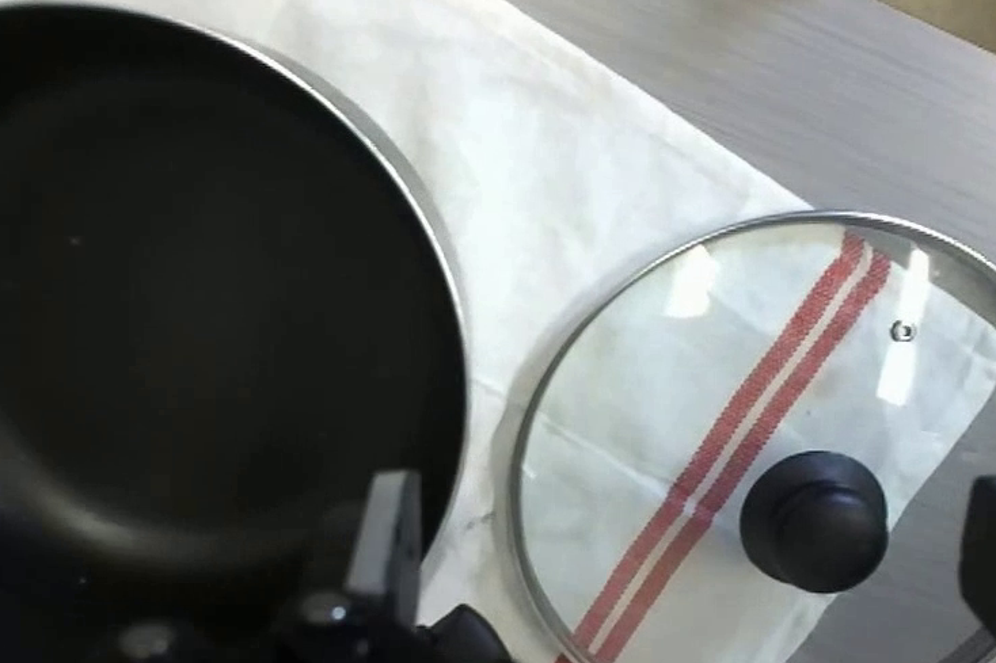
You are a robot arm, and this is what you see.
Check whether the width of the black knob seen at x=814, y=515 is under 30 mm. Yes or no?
No.
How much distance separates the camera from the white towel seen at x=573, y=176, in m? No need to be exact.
0.41
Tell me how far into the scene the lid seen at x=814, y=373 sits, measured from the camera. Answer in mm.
428
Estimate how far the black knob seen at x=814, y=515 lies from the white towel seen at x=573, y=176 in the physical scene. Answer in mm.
167
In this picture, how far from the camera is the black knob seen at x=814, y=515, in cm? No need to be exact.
39
